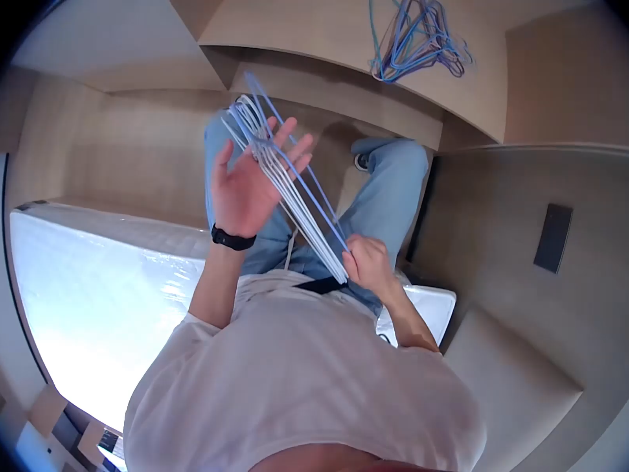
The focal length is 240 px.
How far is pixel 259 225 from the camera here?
12.57 inches

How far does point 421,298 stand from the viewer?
2.116 feet

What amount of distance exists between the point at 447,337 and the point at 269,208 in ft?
2.299

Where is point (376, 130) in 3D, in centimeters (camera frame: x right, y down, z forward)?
(25.9, -45.5, 93.8)

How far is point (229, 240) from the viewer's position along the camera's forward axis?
0.985ft

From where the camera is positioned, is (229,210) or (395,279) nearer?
(229,210)

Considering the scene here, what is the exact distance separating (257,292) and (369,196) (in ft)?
1.043

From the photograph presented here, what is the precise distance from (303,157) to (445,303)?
0.620 m

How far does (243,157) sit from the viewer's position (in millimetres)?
294

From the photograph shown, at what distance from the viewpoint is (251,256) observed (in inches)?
19.73

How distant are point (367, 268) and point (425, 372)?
18.5 cm

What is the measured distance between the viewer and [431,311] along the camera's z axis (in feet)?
2.136

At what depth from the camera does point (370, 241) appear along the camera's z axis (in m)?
0.383

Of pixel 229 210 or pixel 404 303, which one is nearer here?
pixel 229 210

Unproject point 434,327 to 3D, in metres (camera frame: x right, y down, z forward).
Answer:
(0.381, 0.287, 0.661)

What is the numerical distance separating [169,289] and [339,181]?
0.759 meters

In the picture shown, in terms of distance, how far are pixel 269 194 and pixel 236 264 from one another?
0.108 meters

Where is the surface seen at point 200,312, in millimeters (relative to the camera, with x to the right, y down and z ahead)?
(-173, 112, 322)

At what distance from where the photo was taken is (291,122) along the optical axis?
299 millimetres

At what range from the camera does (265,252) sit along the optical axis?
0.512 meters
